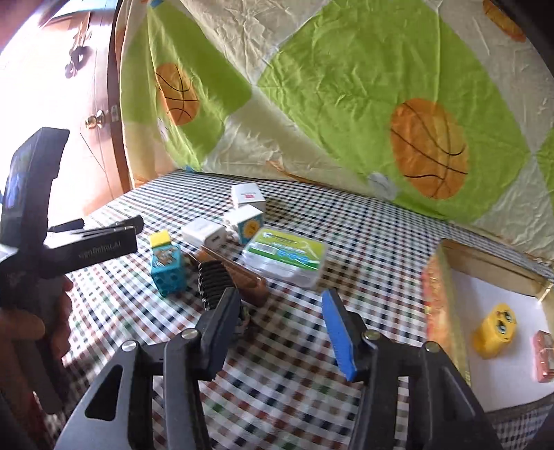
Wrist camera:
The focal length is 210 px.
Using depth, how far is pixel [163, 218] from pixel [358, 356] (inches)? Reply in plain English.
approx 12.9 inches
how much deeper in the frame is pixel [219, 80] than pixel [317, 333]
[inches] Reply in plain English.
Something like 6.5 inches.
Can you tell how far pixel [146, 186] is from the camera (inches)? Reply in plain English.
It's about 16.8 inches away.
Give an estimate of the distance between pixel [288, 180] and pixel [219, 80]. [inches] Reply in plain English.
Looks like 10.1 inches.
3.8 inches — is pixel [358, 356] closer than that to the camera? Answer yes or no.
yes
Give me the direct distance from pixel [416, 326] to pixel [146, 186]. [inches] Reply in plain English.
Roughly 22.1 inches in a straight line.
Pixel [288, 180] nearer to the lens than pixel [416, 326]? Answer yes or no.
no
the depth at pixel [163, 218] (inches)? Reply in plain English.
Roughly 12.0 inches.
